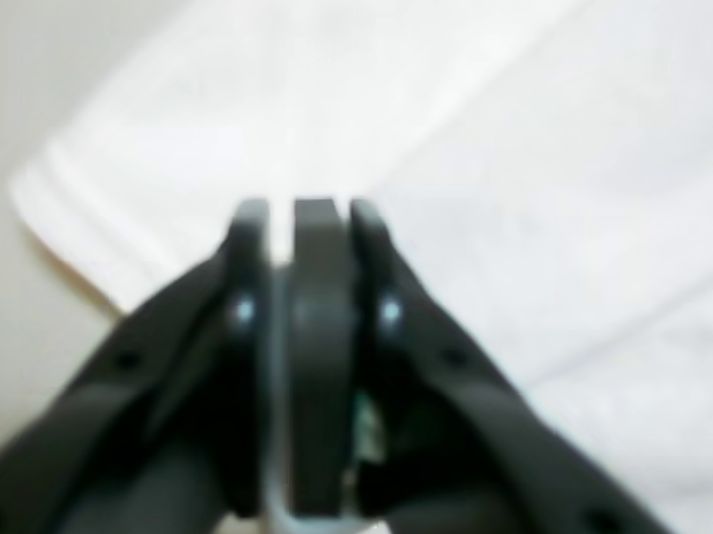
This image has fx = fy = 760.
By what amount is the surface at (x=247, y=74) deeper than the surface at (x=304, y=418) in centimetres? 9.1
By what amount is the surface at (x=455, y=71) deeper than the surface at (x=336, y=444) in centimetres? 7.0
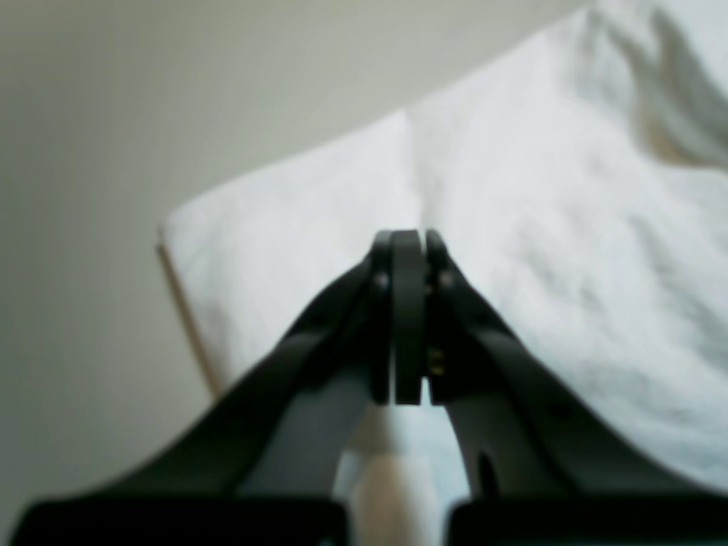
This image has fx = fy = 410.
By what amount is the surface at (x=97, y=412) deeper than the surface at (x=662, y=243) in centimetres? 3.7
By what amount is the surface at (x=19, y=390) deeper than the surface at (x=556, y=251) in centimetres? 4.0
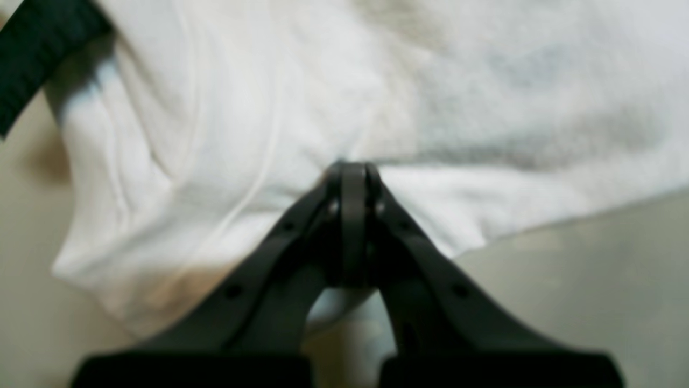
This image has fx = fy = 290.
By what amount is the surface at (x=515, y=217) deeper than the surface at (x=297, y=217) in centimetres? 3.2
